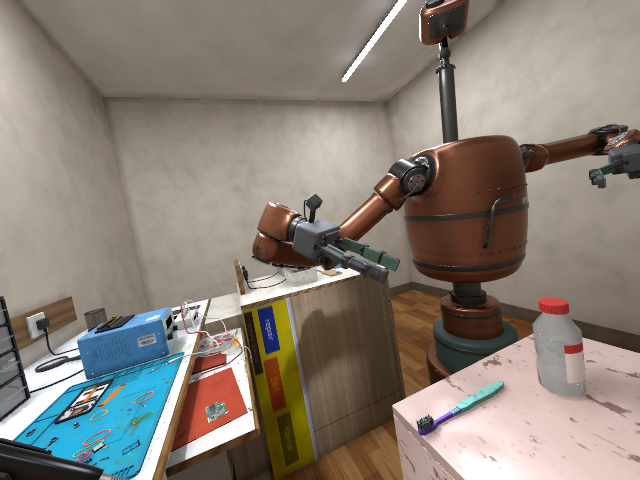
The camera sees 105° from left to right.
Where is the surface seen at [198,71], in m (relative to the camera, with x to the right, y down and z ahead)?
(-0.999, -1.386, 2.007)

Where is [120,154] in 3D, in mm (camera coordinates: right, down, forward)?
(-1771, -759, 2167)

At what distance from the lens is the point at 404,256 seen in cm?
326.8

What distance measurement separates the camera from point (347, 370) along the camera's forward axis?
4.001 feet

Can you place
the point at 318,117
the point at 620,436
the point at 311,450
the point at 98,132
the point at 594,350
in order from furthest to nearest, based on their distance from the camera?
the point at 318,117 → the point at 98,132 → the point at 311,450 → the point at 594,350 → the point at 620,436

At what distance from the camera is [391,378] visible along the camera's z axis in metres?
1.314

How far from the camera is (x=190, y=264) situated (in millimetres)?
2369

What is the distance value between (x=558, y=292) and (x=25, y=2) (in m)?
3.738

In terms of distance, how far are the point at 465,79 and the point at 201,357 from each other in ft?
9.288

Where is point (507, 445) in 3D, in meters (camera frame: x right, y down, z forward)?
(0.236, 0.258, 0.307)

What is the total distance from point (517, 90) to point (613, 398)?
2266 millimetres

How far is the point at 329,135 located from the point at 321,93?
435 mm

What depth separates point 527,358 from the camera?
0.456m

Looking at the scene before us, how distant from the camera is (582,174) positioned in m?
1.587

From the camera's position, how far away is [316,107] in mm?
2812

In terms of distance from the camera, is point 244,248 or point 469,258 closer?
point 469,258

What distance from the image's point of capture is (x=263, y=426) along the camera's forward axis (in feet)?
3.821

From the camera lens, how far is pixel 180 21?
1533 mm

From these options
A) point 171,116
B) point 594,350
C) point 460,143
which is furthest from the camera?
point 171,116

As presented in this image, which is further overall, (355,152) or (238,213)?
(355,152)

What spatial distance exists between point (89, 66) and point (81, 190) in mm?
998

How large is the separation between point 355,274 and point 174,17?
6.226 feet
